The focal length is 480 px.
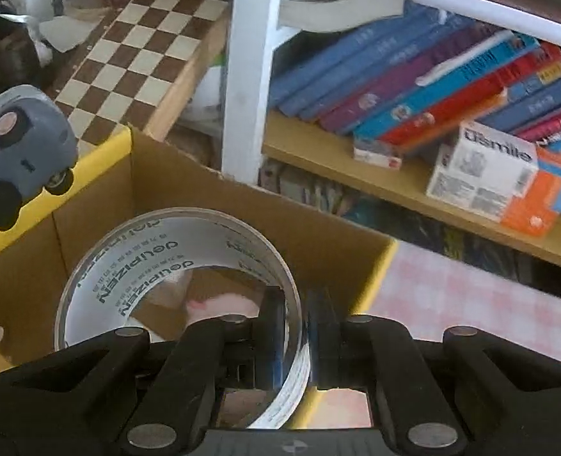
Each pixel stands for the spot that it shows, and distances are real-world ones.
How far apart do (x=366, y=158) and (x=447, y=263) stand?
146 millimetres

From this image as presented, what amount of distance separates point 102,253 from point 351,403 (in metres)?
0.270

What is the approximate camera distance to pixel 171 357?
85 millimetres

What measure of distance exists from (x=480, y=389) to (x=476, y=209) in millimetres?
450

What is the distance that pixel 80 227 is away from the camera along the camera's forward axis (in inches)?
14.69

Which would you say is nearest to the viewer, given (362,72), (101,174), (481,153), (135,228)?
(135,228)

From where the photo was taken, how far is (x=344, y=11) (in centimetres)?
42.3

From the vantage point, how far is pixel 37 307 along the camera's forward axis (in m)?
0.358

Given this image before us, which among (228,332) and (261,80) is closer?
(228,332)

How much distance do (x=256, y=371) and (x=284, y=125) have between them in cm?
48.2

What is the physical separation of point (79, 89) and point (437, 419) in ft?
1.678

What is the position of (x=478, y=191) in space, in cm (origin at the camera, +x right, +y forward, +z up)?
(20.6, 46.6, 3.5)

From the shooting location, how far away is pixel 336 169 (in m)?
0.513

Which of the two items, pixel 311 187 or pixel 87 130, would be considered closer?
pixel 87 130

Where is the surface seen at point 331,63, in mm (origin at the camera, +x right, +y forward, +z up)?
(56, 511, 183)

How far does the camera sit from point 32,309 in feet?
1.160

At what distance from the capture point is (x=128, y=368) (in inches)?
3.04

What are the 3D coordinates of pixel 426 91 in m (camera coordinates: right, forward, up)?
(0.158, 0.483, 0.146)

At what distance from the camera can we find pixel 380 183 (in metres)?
0.505

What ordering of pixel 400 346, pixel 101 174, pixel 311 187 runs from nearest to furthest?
1. pixel 400 346
2. pixel 101 174
3. pixel 311 187

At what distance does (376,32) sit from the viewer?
18.55 inches

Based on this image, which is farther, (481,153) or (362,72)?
(362,72)

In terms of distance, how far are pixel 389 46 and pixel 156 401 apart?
1.576 feet
